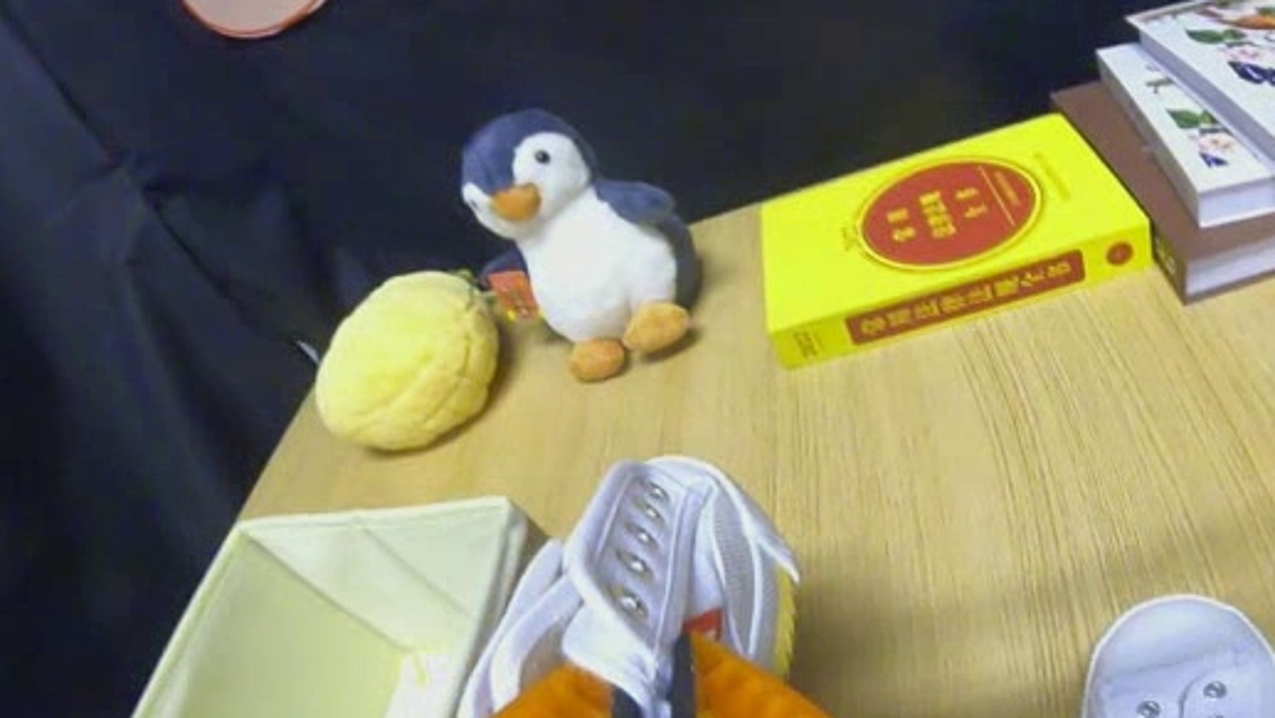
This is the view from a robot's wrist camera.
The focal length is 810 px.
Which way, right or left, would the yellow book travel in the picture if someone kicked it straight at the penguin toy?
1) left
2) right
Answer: 1) left
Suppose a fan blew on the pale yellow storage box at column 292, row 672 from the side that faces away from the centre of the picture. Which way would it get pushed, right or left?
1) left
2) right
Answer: 2) right
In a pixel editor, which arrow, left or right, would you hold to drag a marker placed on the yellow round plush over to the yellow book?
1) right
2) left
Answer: 1) right
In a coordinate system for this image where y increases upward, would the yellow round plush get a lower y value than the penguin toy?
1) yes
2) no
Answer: 1) yes
